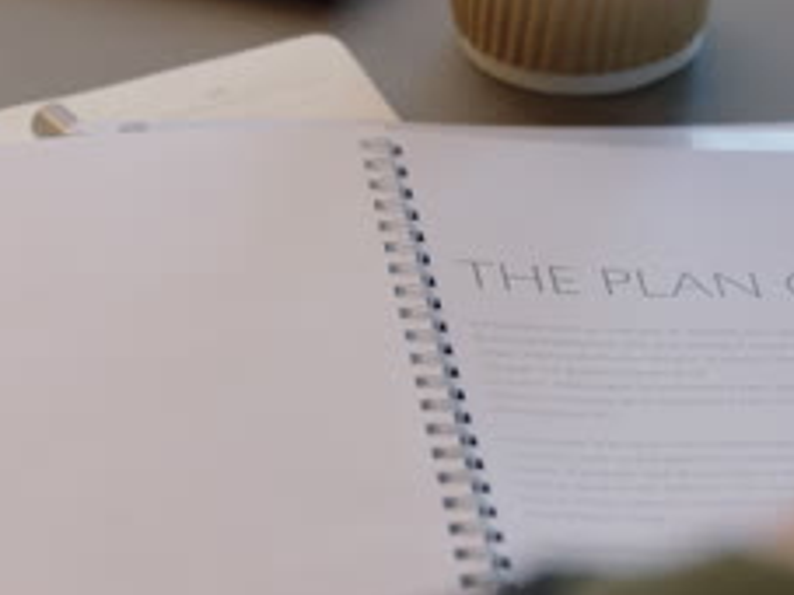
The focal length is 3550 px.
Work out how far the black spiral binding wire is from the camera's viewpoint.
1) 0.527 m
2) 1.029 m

2) 1.029 m

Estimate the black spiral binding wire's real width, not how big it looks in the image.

0.012 m.

